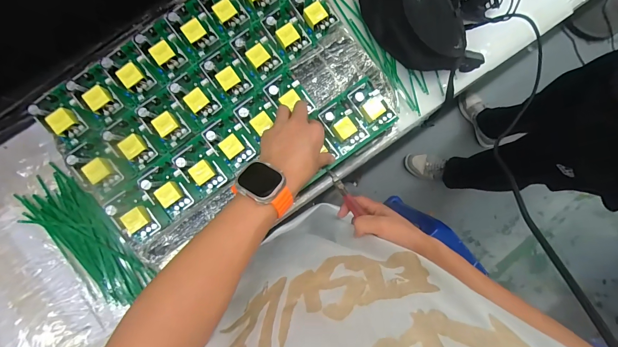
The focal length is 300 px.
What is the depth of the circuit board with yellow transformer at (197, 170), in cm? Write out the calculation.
Opposite edges: (183, 148), (219, 189)
Actual size: about 8.3 cm
Size in the image = sqrt((219 - 183)^2 + (189 - 148)^2) = 55 px
Depth = focal length * actual size / size in the image = 300 * 8.3 / 55 = 45.3 cm
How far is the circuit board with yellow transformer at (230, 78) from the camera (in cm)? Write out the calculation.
Opposite edges: (213, 53), (244, 99)
Actual size: about 8.6 cm
Size in the image = sqrt((244 - 213)^2 + (99 - 53)^2) = 55 px
Depth = focal length * actual size / size in the image = 300 * 8.6 / 55 = 46.9 cm
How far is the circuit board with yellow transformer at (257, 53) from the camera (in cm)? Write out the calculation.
Opposite edges: (243, 30), (275, 75)
Actual size: about 8.8 cm
Size in the image = sqrt((275 - 243)^2 + (75 - 30)^2) = 55 px
Depth = focal length * actual size / size in the image = 300 * 8.8 / 55 = 48.0 cm
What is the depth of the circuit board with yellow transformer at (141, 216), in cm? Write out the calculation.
Opposite edges: (121, 194), (153, 235)
Actual size: about 7.6 cm
Size in the image = sqrt((153 - 121)^2 + (235 - 194)^2) = 52 px
Depth = focal length * actual size / size in the image = 300 * 7.6 / 52 = 43.8 cm
